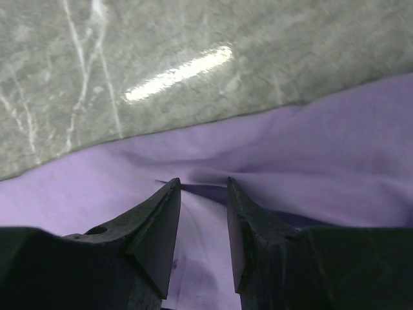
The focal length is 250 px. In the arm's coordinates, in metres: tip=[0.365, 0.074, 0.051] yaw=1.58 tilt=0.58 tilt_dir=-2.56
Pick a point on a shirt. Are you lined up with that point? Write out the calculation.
Shirt: pixel (322, 148)
Where the gripper would land: (217, 166)
Gap right in the image ≈ 0.063 m
Gap up in the image ≈ 0.022 m
Image right, in the arm's axes = (cos(yaw), sin(yaw)) = (cos(1.58), sin(1.58)) = (-0.009, 1.000)
Image up, in the arm's axes = (-sin(yaw), cos(yaw)) = (-1.000, -0.009)
Move = gap right × image right + gap up × image up = 0.063 × (-0.009, 1.000) + 0.022 × (-1.000, -0.009) = (-0.023, 0.063) m
Target = tip + move = (0.365, 0.074) + (-0.023, 0.063) = (0.342, 0.137) m
Length of the move = √((-0.023)² + 0.063²) = 0.067 m
Lined up (within 0.02 m)? 0.067 ≥ 0.02, so no
